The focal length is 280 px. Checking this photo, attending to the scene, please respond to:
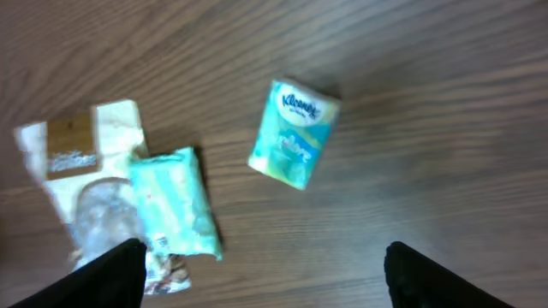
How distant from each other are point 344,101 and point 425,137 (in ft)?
0.219

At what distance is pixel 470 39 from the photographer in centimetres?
18.1

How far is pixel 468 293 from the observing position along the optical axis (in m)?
0.062

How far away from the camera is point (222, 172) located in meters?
0.273

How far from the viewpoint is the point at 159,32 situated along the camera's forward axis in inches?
9.57

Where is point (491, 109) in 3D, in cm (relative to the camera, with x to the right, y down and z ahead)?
(15.3, -3.0, 19.0)

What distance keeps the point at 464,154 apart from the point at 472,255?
3.58 inches

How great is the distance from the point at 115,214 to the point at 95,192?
0.101 ft

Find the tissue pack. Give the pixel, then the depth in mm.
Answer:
(293, 134), 208 mm

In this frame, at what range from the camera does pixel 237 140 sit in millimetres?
256

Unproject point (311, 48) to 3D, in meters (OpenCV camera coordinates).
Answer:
(0.030, -0.080, 0.212)

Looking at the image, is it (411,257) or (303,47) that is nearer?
(411,257)

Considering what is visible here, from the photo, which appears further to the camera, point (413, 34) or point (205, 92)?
point (205, 92)

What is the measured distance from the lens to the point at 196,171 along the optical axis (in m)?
0.261

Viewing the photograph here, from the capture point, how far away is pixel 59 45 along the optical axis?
0.914 feet

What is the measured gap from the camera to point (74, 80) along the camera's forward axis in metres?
0.288

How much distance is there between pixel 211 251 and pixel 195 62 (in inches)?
7.36

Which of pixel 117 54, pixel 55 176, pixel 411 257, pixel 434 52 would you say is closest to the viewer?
pixel 411 257
